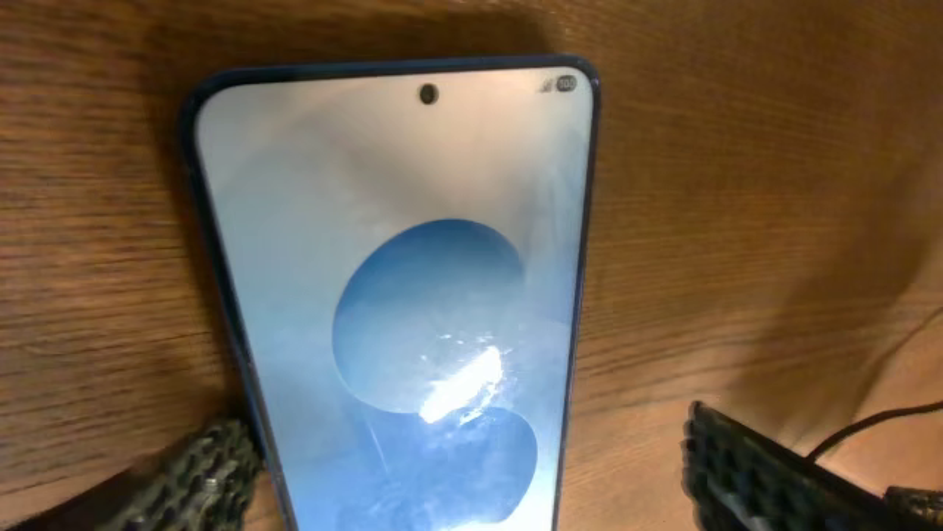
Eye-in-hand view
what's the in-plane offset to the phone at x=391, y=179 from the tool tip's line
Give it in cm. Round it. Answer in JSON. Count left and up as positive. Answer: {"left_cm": 1, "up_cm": 5}
